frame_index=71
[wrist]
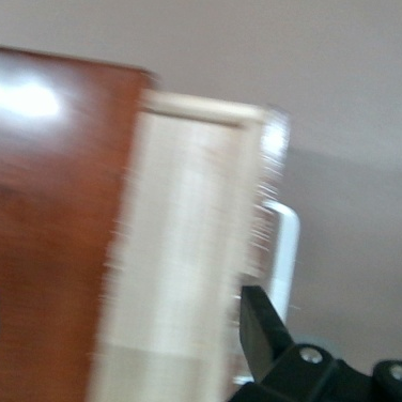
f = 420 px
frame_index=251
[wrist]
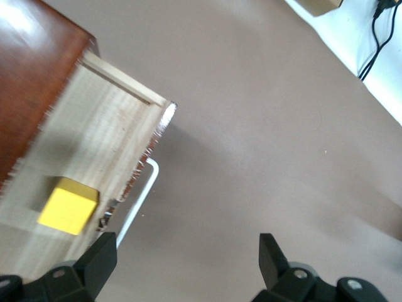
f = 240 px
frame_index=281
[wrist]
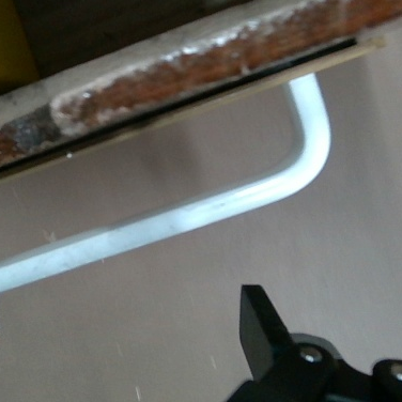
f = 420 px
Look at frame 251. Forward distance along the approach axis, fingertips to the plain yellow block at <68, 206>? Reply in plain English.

5.1 inches from the fingertips.

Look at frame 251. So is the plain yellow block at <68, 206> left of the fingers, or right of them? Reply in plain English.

It's left for the plain yellow block at <68, 206>.

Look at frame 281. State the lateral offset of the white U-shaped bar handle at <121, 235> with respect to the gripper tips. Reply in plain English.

0.1 inches to the right, roughly.

